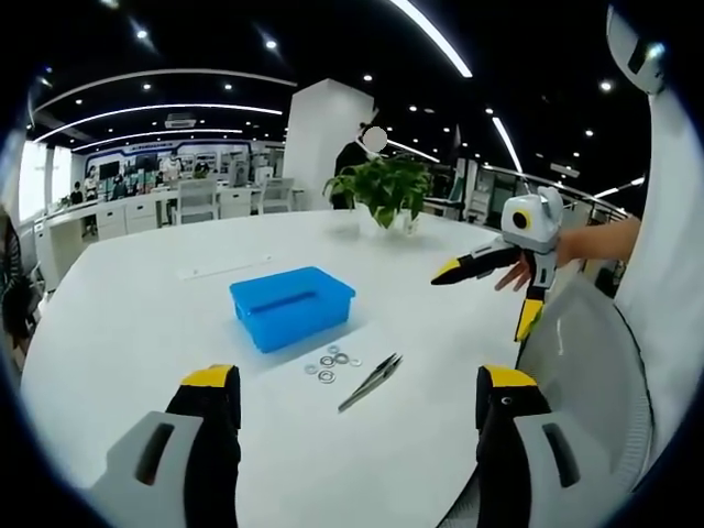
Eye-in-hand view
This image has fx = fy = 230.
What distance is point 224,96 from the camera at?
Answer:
The depth is 3.18 m.
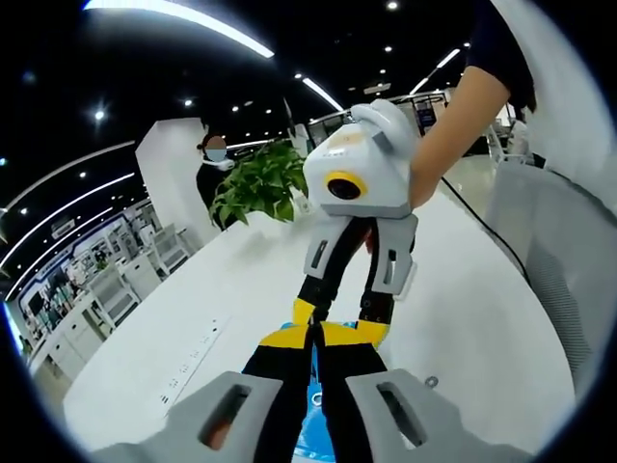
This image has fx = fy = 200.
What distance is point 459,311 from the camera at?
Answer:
The depth is 0.22 m.
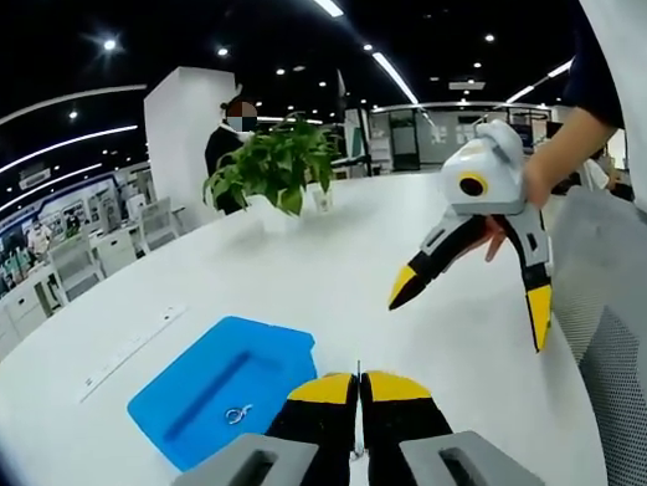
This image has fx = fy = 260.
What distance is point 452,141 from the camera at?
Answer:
The depth is 4.97 m.
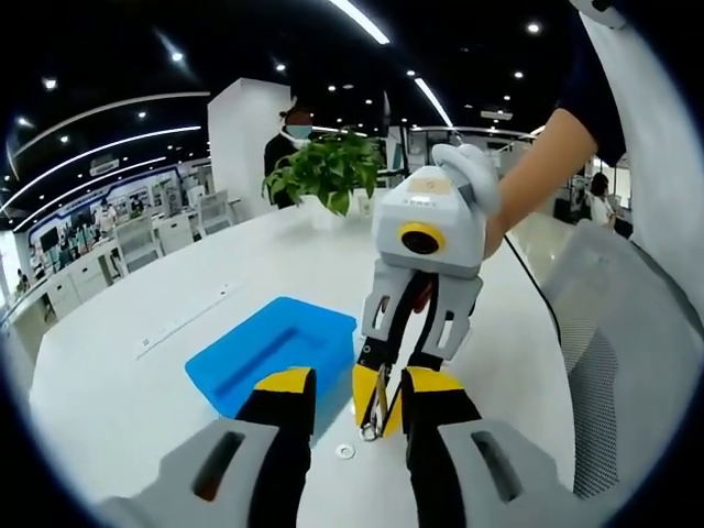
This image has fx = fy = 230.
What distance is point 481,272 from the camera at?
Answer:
The depth is 0.42 m.
